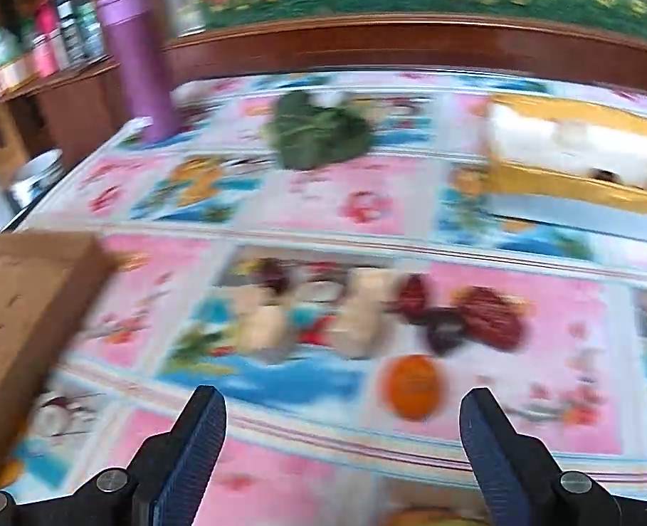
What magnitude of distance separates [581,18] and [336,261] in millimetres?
1233

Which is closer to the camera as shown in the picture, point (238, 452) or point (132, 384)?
point (238, 452)

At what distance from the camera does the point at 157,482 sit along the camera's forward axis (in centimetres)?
7.3

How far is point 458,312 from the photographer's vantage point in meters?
0.238

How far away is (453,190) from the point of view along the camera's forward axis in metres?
0.359

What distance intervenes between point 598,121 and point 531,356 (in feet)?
1.044

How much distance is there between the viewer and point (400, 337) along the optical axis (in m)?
0.250

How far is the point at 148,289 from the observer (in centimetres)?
31.4

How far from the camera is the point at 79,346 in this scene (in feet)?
0.912

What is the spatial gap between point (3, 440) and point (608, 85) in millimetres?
1471

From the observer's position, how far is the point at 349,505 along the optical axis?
0.179 meters

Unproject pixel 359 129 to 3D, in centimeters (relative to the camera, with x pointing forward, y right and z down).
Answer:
(44.7, 3.8, -14.2)

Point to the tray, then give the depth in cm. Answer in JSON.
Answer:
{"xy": [48, 250], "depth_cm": 34.3}

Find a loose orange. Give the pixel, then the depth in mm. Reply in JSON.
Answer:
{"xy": [413, 387], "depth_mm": 222}

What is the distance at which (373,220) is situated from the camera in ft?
1.110

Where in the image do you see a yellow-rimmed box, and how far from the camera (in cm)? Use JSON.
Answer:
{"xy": [624, 196], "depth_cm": 25.8}

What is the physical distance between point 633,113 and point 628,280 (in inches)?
11.50

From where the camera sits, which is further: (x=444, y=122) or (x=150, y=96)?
(x=150, y=96)

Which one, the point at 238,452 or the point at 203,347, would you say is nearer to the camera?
the point at 238,452

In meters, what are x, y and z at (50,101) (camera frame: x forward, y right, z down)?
(1.442, -1.113, -0.664)
